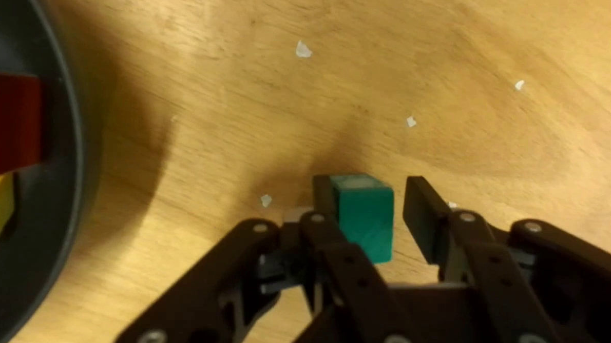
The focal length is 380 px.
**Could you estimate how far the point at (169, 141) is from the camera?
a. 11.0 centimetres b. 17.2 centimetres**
b.

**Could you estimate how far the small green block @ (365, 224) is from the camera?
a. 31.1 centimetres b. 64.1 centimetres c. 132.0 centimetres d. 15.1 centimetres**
d.

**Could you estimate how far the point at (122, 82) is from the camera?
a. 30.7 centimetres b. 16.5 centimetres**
b.

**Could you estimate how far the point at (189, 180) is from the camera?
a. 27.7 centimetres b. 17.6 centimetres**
b.

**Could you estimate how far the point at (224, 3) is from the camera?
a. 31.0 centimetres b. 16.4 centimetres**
b.

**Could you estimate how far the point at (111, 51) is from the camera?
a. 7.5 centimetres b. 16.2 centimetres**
b.

